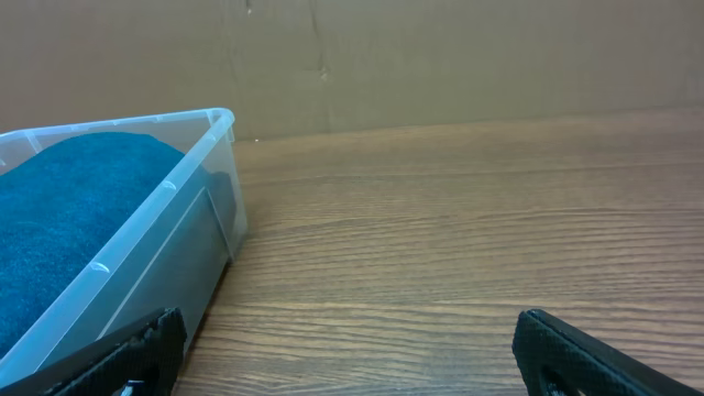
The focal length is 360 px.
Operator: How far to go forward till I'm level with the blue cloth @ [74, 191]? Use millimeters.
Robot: 169
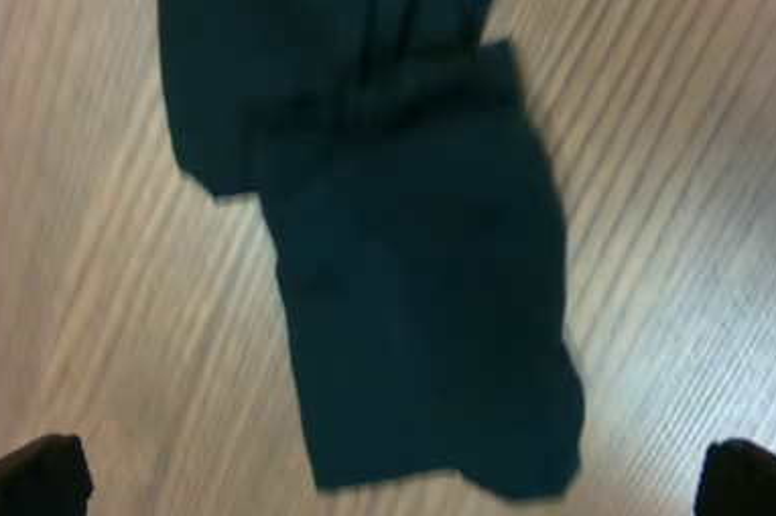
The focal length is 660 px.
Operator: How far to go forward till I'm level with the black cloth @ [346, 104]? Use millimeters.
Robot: 218
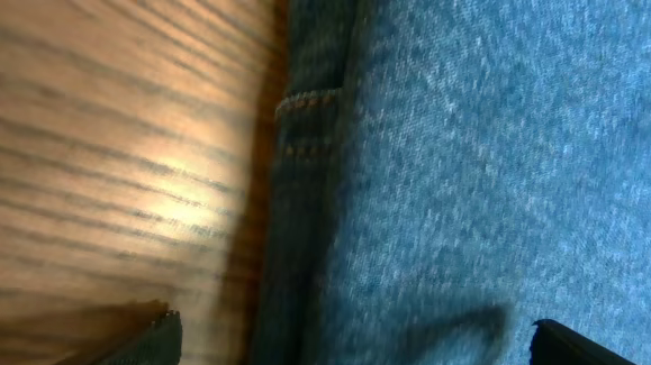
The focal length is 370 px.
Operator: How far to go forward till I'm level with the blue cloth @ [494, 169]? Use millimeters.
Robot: 9
